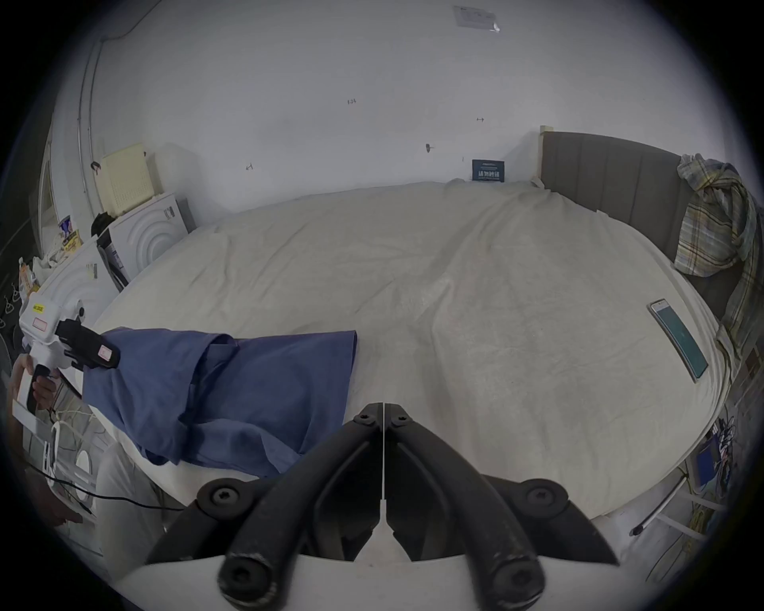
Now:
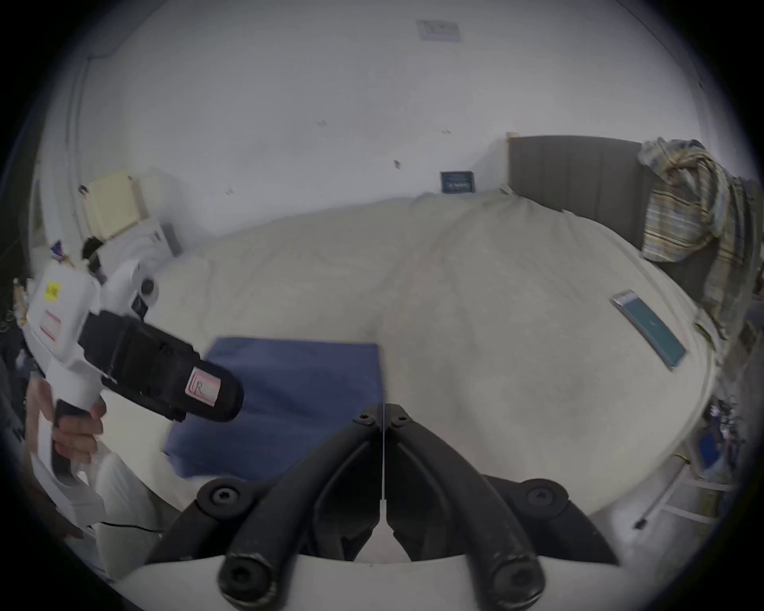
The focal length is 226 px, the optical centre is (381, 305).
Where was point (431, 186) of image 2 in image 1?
[462, 173]
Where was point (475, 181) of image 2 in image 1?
[505, 171]
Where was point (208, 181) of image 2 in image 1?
[228, 157]
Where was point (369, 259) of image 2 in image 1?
[407, 243]
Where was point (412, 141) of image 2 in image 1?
[444, 126]
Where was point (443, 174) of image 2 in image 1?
[475, 162]
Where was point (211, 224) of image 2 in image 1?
[229, 200]
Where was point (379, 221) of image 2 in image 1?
[412, 205]
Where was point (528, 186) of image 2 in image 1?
[561, 182]
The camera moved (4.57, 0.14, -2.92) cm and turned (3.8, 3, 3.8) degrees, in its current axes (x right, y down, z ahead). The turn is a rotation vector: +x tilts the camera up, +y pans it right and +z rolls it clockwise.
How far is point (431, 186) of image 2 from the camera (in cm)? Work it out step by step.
In image 1: (462, 173)
Lens distortion: too large to triangulate
Estimated depth ≈ 105.9 cm
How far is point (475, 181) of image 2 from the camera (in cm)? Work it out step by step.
In image 1: (505, 171)
Lens distortion: too large to triangulate
Estimated depth ≈ 102.9 cm
